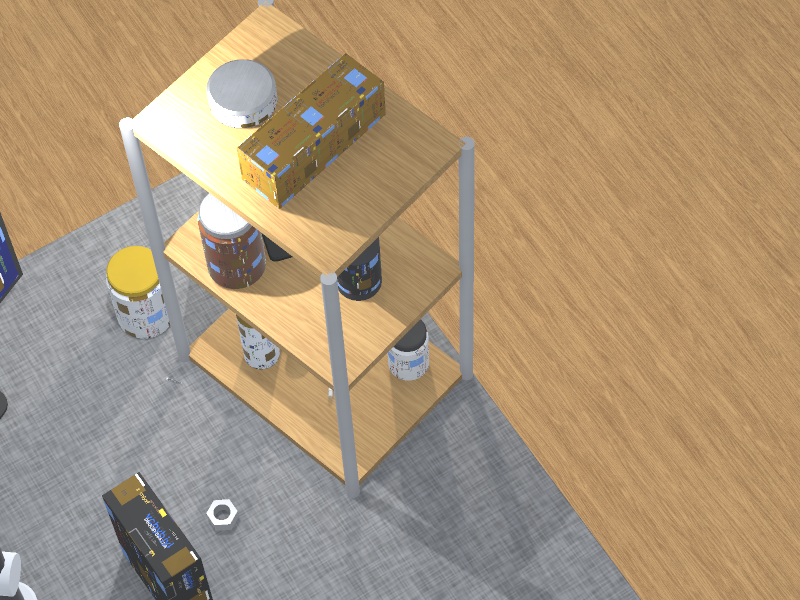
distance from camera to the point at (260, 382) - 305 centimeters
the jar at pixel (136, 292) camera range - 299 centimeters
depth to the nut at pixel (219, 507) - 296 centimeters
the can at pixel (242, 93) distance from viewpoint - 254 centimeters
